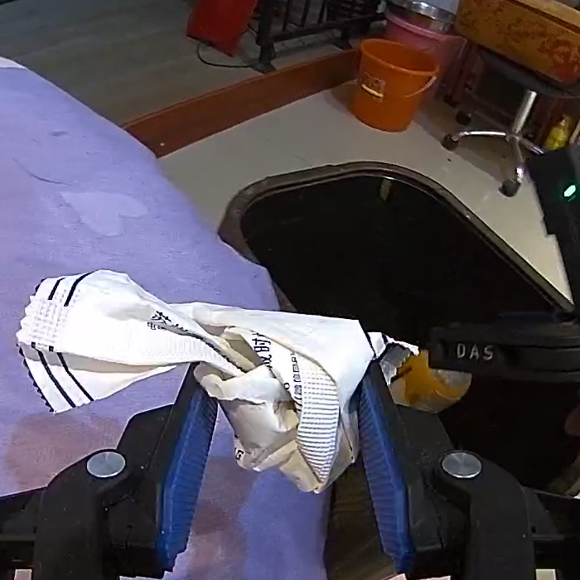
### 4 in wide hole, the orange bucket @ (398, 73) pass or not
No.

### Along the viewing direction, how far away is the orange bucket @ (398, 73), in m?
Approx. 1.604 m.

